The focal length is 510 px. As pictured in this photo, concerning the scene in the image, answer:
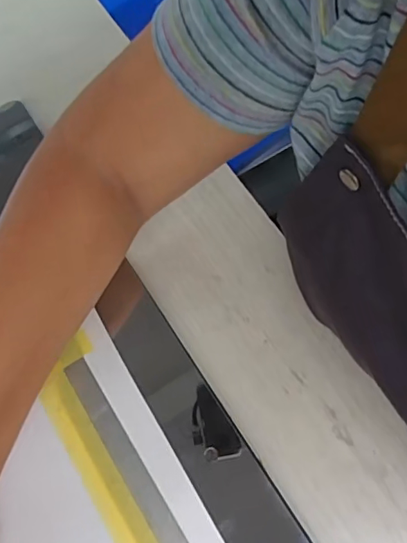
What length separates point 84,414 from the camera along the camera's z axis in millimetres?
344

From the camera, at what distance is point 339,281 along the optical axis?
283 millimetres

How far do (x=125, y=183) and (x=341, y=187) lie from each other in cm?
12.7

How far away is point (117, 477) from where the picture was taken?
0.33 meters

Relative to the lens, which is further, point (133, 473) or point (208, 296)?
point (208, 296)

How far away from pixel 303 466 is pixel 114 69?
0.28 m

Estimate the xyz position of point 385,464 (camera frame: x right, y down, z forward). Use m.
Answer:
(0.121, 0.129, 0.347)

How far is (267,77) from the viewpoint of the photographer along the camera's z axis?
0.819 feet

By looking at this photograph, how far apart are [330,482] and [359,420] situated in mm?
47

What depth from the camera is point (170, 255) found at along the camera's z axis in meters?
0.40

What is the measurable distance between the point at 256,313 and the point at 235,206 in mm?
87

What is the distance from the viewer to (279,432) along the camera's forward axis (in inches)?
14.11

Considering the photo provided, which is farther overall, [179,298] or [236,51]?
[179,298]

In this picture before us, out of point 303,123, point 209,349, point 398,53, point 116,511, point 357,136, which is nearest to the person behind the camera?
point 398,53

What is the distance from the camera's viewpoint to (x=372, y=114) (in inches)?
8.69

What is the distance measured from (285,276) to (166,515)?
186 mm

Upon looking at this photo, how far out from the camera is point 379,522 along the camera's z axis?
13.18 inches

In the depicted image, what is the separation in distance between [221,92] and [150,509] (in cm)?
25.2

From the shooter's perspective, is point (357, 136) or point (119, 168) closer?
point (357, 136)

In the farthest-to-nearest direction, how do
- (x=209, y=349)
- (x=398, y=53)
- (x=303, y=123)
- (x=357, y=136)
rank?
(x=209, y=349) > (x=303, y=123) > (x=357, y=136) > (x=398, y=53)

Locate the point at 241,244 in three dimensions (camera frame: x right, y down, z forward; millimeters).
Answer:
(29, -21, 397)

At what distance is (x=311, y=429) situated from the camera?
358 millimetres

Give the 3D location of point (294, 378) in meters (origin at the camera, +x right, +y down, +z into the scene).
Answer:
(0.065, 0.077, 0.369)
